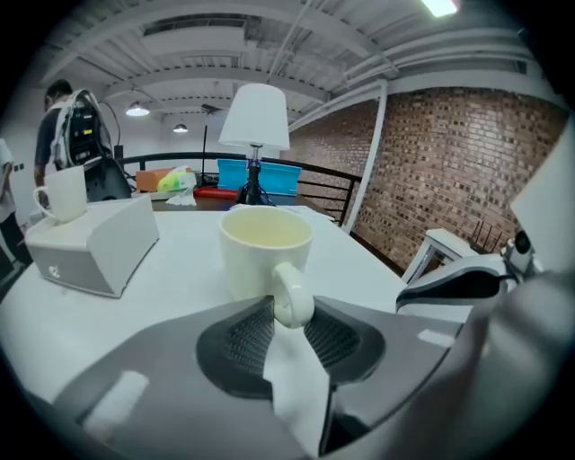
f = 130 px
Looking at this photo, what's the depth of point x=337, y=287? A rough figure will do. 18 centimetres
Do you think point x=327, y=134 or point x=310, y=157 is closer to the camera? point x=327, y=134
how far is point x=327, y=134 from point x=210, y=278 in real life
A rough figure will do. 358 centimetres
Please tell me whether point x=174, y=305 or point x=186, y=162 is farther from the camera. point x=186, y=162
